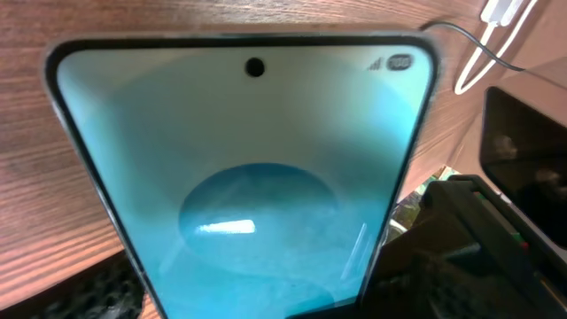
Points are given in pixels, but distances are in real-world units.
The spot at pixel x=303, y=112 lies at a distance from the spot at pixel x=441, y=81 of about 15.3 inches.
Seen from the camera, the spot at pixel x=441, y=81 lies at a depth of 14.7 inches.
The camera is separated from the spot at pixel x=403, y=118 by 2.3 inches.
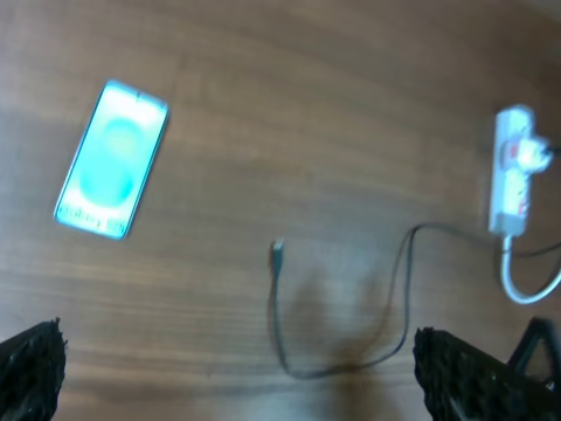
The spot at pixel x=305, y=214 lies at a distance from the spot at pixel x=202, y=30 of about 9.8 inches.
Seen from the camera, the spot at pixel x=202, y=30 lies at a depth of 16.8 inches.
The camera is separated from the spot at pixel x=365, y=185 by 20.6 inches.
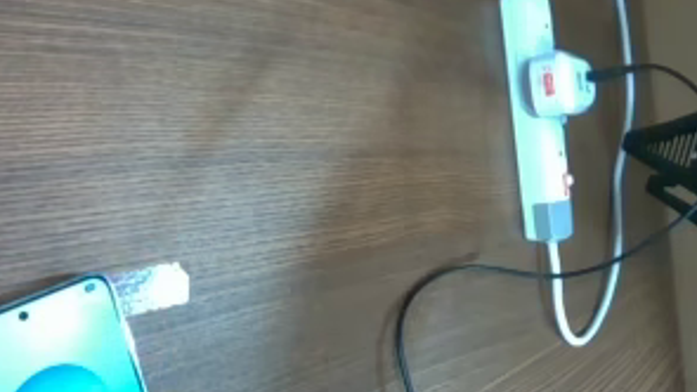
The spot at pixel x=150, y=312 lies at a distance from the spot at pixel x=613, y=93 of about 24.6 inches.
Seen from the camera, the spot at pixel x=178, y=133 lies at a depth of 13.9 inches.
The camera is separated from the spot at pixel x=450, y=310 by 20.1 inches.
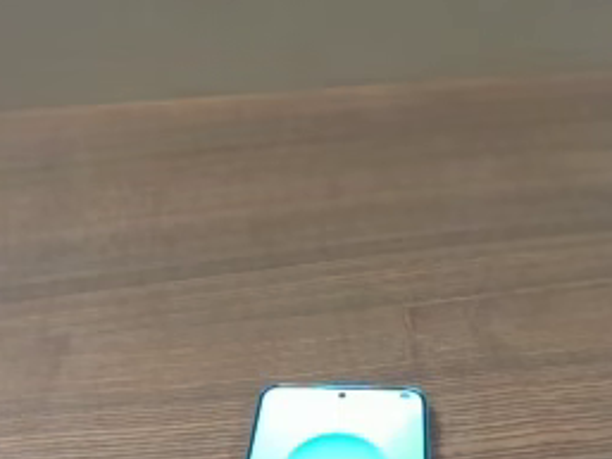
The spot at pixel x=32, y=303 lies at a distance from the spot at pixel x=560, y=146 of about 13.4 inches.
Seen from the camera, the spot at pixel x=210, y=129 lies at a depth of 21.7 inches.
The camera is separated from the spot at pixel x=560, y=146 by 20.0 inches.
